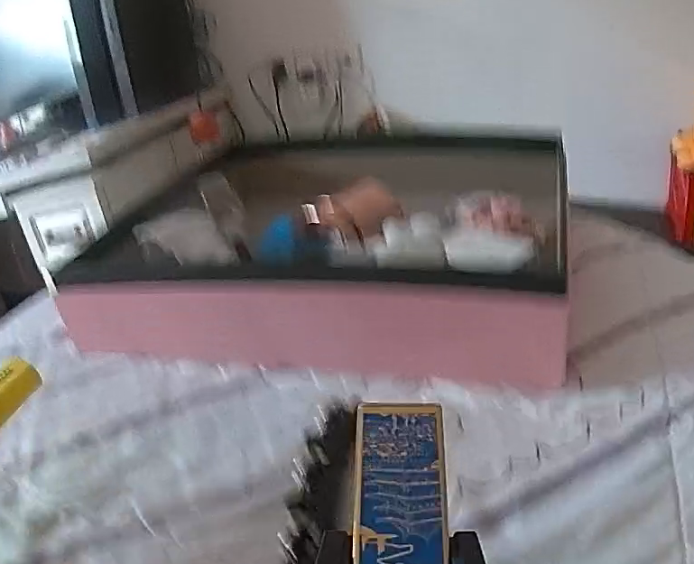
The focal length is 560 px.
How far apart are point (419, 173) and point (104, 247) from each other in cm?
24.4

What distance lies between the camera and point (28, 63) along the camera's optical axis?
1408 millimetres

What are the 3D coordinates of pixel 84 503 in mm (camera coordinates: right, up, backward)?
(-115, -88, -206)

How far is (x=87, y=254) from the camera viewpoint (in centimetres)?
32.4

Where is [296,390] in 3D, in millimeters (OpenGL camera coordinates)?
(-24, -49, -253)

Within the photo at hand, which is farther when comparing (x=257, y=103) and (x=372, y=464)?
(x=257, y=103)

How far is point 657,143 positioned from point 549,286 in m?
1.175

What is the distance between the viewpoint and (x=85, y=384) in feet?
0.942

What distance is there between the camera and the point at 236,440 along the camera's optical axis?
0.748 feet

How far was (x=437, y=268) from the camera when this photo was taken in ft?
0.729

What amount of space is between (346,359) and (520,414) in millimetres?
83

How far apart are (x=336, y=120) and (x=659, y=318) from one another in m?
1.216

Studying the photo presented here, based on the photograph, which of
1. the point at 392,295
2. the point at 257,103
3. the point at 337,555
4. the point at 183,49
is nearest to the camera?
the point at 337,555

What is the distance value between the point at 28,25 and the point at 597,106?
156.1 cm

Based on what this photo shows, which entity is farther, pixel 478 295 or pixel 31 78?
pixel 31 78

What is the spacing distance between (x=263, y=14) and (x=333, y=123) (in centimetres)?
35.1

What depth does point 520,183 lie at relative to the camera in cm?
41.6

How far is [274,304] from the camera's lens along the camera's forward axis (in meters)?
0.253

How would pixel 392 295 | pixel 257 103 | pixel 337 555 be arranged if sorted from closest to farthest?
pixel 337 555
pixel 392 295
pixel 257 103

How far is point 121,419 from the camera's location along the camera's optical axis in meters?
0.254

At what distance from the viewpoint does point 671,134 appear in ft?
3.647

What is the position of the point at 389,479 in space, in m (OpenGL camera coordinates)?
(0.008, -0.040, -0.108)

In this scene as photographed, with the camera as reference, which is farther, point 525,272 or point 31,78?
point 31,78
